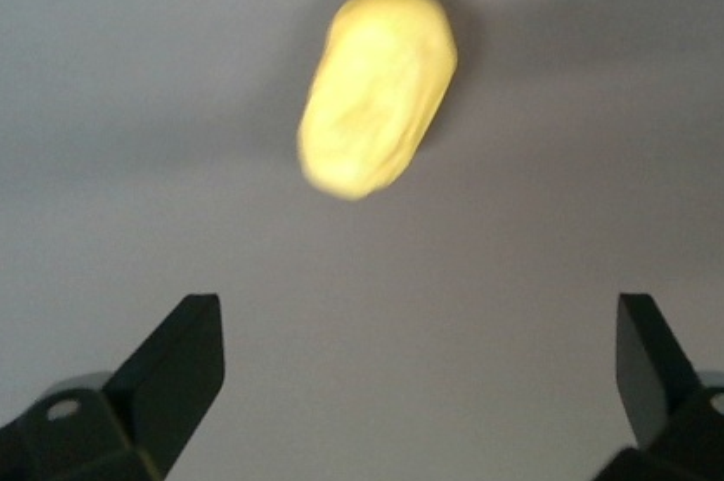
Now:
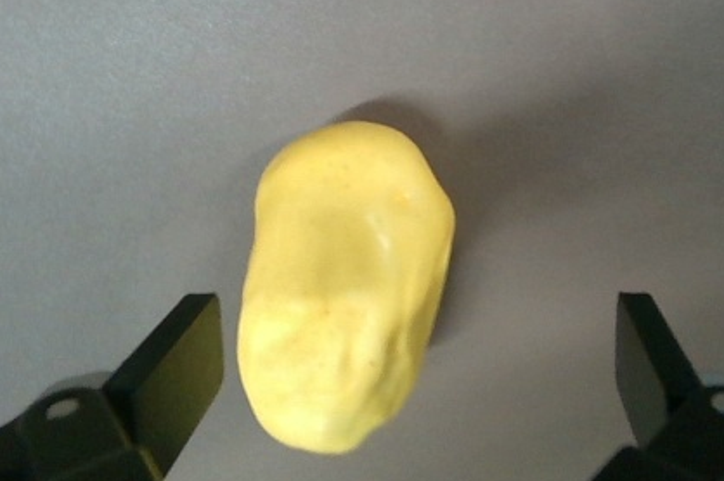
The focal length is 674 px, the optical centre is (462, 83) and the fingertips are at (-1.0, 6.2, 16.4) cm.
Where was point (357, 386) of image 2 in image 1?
[377, 156]
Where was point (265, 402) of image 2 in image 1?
[316, 154]
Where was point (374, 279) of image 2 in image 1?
[403, 92]
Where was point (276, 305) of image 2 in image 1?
[335, 97]
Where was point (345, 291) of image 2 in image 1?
[383, 96]
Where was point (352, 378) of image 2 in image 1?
[376, 149]
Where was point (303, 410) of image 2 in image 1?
[340, 164]
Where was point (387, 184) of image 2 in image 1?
[427, 37]
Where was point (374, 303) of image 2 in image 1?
[400, 106]
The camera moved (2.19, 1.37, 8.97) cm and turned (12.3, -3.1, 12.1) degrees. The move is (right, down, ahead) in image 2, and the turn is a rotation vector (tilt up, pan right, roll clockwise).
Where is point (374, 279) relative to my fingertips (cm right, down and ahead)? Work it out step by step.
Match in image 1: (403, 92)
Lens distortion: small
With the camera's turn undone = (403, 92) rotated by (-12.3, 3.1, -12.1) degrees = (457, 247)
Disparity in x = 457 - 374 = 83 px
Pixels from centre = 457 - 462 = -5 px
Depth = (focal length * move right - pixels from centre * move ahead) / disparity = (674 * 2.19 - (-5) * 8.97) / 83 = (1476.06 - (-44.85)) / 83 = 1520.91 / 83 = 18.3 cm
Right of the camera = (x - centre x) * depth / focal length = (374 - 462) * 18.3 / 674 = -2.4 cm
Down from the camera = (y - centre y) * depth / focal length = (279 - 83) * 18.3 / 674 = 5.3 cm
Offset = (right, down, depth) - fingertips = (-2.4, 5.3, 18.3) - (-1.0, 6.2, 16.4) = (-1.4, -0.9, 1.9) cm
Between the fingers? no
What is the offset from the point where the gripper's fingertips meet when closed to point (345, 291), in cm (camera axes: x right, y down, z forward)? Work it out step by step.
Match in image 1: (383, 96)
Lens distortion: small
With the camera's turn undone = (383, 96) rotated by (-12.3, 3.1, -12.1) degrees = (438, 255)
Disparity in x = 438 - 345 = 93 px
Pixels from centre = 438 - 462 = -24 px
Depth = (focal length * move right - pixels from centre * move ahead) / disparity = (674 * 2.19 - (-24) * 8.97) / 93 = (1476.06 - (-215.28)) / 93 = 1691.34 / 93 = 18.2 cm
Right of the camera = (x - centre x) * depth / focal length = (345 - 462) * 18.2 / 674 = -3.2 cm
Down from the camera = (y - centre y) * depth / focal length = (291 - 83) * 18.2 / 674 = 5.6 cm
Offset = (right, down, depth) - fingertips = (-3.2, 5.6, 18.2) - (-1.0, 6.2, 16.4) = (-2.2, -0.6, 1.8) cm
Between the fingers? no
